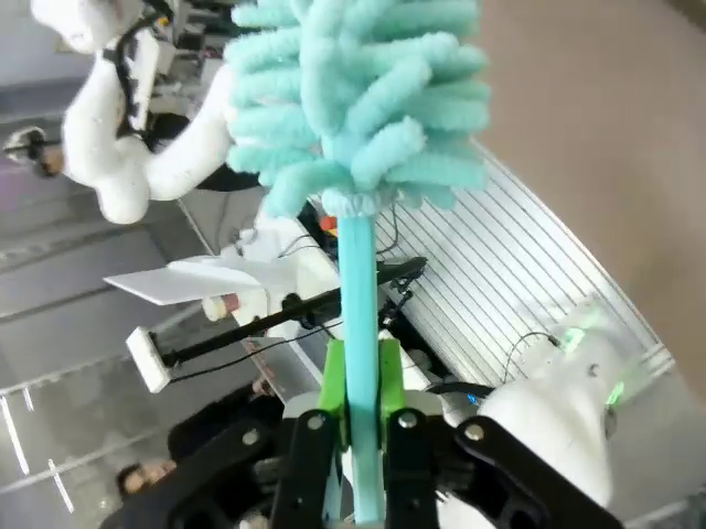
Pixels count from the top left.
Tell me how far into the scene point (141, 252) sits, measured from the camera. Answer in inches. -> 137.9 inches
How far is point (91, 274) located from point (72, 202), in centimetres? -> 92.7 centimetres
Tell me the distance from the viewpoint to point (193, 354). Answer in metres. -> 0.474 metres
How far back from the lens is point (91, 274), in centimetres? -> 298.6 centimetres
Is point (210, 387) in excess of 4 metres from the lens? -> nope
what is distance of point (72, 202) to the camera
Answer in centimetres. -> 325.8 centimetres
